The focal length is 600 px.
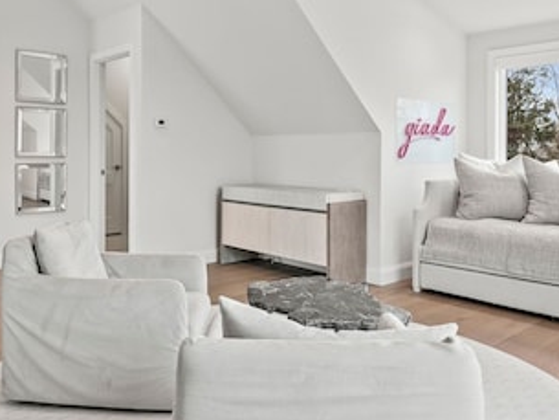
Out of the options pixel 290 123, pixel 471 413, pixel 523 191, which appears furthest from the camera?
pixel 290 123

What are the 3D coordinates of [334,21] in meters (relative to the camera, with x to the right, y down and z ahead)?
(0.39, -1.35, 4.17)

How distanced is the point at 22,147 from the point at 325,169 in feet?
9.01

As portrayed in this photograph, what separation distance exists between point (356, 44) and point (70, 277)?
283 cm

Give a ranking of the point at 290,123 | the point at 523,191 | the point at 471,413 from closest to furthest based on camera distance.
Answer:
1. the point at 471,413
2. the point at 523,191
3. the point at 290,123

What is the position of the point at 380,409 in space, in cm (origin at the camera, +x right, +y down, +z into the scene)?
(20, 39, 124)

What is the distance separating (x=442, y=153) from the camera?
204 inches

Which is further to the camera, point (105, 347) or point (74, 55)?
point (74, 55)

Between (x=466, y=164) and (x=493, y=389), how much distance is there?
2.21 metres

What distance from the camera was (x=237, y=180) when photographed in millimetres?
5791

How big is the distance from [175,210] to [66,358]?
3.04 metres

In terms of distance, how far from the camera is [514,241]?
13.2 feet

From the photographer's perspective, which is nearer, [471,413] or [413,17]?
[471,413]

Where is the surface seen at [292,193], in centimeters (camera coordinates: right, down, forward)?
(10, -14, 486)

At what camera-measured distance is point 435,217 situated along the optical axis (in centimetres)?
457

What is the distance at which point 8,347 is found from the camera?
7.82ft

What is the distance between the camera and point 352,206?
15.5 feet

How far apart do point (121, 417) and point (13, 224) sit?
11.5 ft

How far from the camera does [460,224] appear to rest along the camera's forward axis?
435 cm

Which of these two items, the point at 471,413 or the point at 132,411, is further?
the point at 132,411

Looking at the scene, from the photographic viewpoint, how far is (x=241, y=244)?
5429 millimetres

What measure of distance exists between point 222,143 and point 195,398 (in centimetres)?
455

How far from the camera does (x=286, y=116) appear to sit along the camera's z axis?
521 cm
